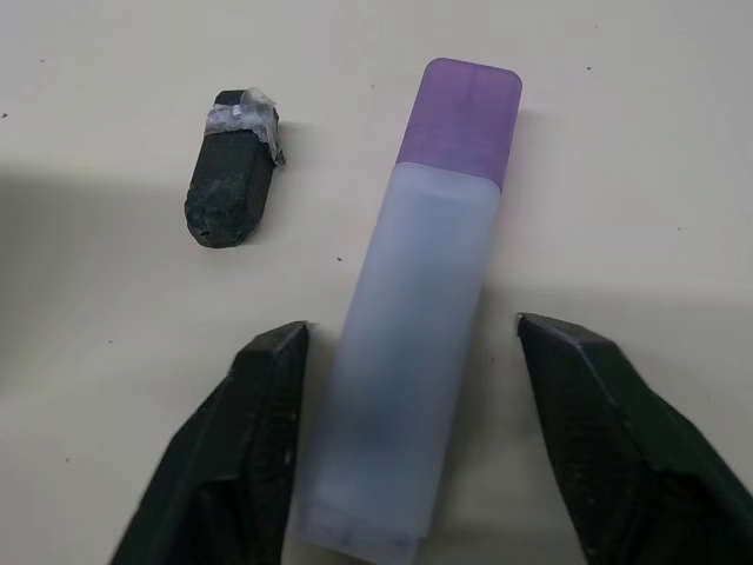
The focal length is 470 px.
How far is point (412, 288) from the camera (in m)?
0.10
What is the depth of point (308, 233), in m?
0.12
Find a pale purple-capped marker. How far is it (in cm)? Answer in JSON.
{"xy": [461, 124], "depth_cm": 10.9}
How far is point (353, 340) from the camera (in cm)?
9.4
